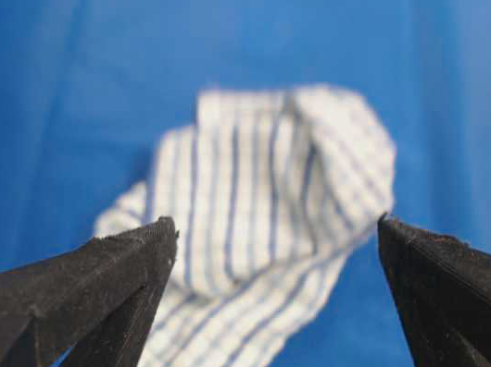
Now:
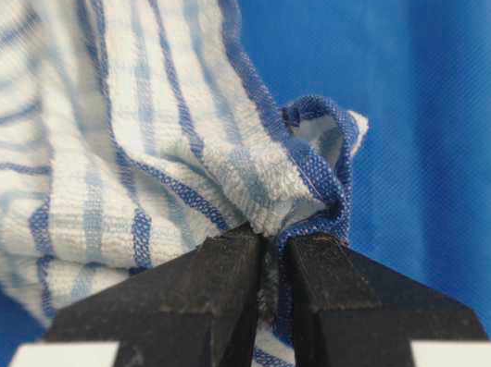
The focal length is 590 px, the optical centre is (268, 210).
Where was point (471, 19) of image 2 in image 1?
[465, 202]
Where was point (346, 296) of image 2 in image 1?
on the gripper
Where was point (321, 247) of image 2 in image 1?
on the gripper
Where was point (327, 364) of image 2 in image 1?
on the gripper
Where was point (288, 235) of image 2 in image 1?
moved
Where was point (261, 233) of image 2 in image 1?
moved
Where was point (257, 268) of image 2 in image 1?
on the gripper
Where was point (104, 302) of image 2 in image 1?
on the gripper
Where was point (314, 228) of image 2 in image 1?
moved
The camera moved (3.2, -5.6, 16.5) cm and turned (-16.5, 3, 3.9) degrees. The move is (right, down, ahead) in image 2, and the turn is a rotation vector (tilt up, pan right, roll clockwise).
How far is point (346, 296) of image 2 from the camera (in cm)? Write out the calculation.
In image 1: it moves with the camera, so can't triangulate
Estimated depth ≈ 9.9 cm
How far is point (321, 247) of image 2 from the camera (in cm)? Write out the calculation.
In image 1: it moves with the camera, so can't triangulate
Estimated depth ≈ 13.1 cm
